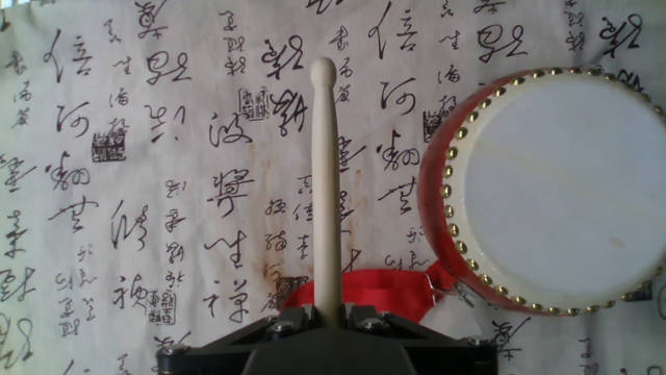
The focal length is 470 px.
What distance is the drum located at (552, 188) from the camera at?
roughly 30.7 cm
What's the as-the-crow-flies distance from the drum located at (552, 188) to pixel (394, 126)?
roughly 15.9 cm
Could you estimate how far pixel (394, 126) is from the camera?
roughly 42.9 cm
